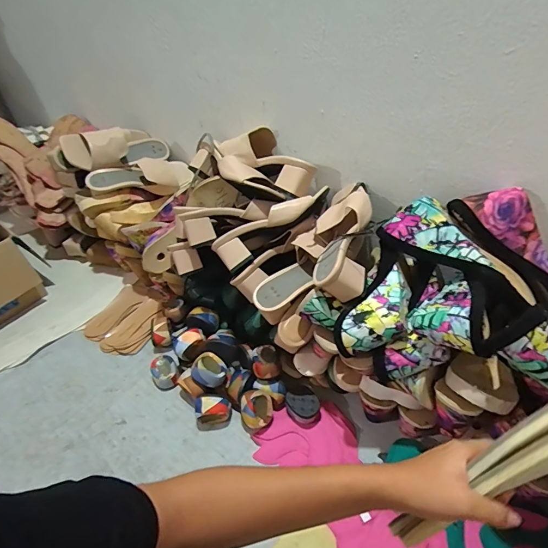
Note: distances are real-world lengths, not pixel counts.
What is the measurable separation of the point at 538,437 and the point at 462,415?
0.197m

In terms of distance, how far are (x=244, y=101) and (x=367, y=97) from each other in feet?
1.124

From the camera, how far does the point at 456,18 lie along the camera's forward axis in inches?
17.45

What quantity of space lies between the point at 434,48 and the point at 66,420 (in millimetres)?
813

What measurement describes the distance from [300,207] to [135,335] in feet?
1.482

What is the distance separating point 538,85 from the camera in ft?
1.433

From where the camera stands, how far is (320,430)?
0.630 metres

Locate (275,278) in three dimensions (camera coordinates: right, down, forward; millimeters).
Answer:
(3, 8, 625)

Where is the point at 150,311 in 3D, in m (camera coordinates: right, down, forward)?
(-0.278, 0.084, 0.830)

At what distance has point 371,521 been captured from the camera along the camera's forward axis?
0.522m

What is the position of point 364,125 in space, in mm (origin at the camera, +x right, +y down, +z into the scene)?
(143, -234, 592)

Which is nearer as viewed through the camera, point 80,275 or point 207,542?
point 207,542

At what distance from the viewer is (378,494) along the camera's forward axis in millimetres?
322

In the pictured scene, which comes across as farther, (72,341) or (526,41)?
(72,341)

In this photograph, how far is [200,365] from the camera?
0.651m

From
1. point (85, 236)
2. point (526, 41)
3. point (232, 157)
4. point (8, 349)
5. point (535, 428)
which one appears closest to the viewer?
point (535, 428)

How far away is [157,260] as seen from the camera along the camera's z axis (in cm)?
70.5

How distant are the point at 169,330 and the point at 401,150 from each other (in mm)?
551

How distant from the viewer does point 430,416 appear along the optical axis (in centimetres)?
56.1

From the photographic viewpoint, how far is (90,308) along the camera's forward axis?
85.6 centimetres

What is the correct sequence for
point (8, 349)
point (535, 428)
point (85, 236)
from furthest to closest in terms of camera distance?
point (85, 236) > point (8, 349) > point (535, 428)

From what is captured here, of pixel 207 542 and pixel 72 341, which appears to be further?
pixel 72 341

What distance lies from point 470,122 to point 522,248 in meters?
0.181
